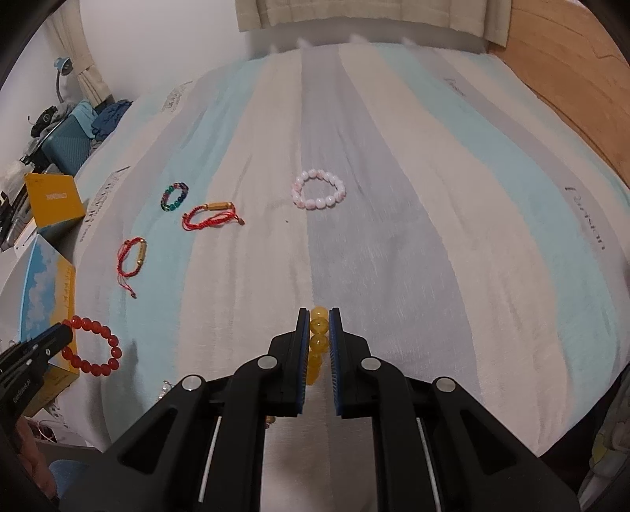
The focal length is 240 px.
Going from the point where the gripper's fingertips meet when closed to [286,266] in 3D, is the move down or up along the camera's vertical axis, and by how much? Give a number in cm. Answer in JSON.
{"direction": "up", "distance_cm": 2.7}

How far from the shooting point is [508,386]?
0.16 meters

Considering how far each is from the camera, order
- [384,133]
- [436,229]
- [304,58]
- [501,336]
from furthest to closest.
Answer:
[304,58]
[384,133]
[436,229]
[501,336]

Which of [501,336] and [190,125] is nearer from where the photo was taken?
[501,336]

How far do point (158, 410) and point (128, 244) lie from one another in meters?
0.35

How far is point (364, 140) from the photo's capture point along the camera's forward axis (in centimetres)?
36.5

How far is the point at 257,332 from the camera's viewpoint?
0.702 feet

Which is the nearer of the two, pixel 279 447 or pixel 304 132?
pixel 279 447

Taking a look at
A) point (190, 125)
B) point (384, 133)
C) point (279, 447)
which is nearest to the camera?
point (279, 447)

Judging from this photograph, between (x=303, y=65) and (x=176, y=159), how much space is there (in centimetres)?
57.3

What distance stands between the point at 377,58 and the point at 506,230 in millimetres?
801

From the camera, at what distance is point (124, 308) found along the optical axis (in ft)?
0.77

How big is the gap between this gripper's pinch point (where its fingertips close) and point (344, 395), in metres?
0.07

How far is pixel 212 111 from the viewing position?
0.54m

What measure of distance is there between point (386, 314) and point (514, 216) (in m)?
0.24

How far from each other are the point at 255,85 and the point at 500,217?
0.75 m

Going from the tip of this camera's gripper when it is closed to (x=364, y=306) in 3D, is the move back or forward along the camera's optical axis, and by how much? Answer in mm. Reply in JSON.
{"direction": "forward", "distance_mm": 90}

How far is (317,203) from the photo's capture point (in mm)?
282

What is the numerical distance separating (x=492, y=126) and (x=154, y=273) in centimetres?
70.0

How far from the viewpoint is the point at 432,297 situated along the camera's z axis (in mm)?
216

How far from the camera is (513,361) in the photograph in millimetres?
168

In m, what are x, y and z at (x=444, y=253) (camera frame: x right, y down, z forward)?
(0.131, -0.003, 0.238)

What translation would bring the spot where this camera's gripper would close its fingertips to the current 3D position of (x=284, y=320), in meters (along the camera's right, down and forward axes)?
(-0.036, 0.023, 0.090)

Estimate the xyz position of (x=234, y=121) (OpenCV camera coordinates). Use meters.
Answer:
(-0.205, -0.315, 0.475)

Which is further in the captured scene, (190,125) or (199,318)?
(190,125)

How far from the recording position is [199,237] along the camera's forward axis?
0.28 m

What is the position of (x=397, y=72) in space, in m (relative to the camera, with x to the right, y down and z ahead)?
(0.241, -0.588, 0.583)
